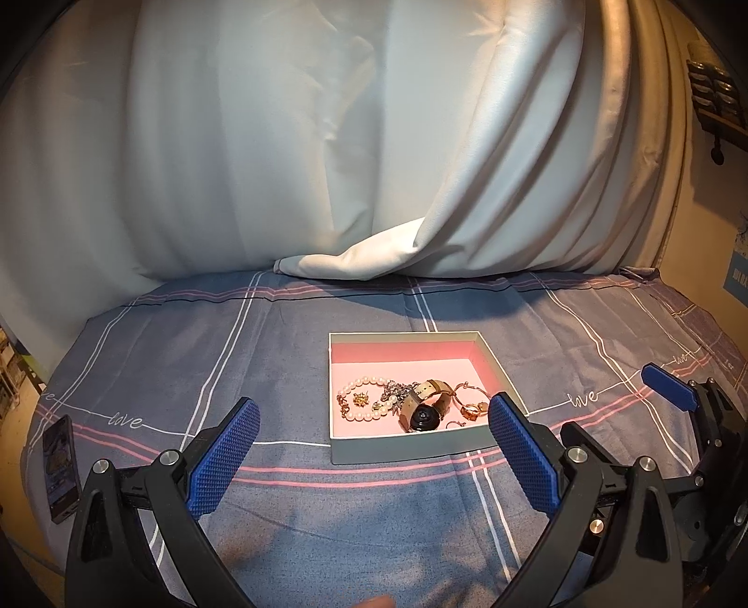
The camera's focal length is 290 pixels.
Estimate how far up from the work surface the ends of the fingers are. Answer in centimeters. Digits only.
16.2
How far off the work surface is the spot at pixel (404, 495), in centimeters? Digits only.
0.0
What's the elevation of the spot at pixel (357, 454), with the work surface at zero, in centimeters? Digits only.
2.2
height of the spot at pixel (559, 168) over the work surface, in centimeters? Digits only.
26.7
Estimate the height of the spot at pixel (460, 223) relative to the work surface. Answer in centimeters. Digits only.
14.4
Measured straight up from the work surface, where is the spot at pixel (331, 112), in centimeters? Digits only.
31.4
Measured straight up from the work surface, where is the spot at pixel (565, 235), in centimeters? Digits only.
12.7
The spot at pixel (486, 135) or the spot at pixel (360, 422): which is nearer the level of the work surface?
spot at pixel (360, 422)
